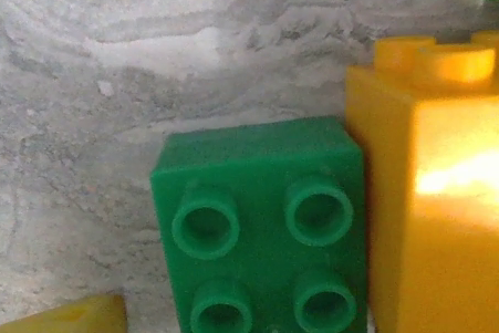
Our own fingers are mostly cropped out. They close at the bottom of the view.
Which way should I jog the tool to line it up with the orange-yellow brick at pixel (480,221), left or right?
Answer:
right
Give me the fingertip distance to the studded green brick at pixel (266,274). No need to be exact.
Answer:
3 centimetres
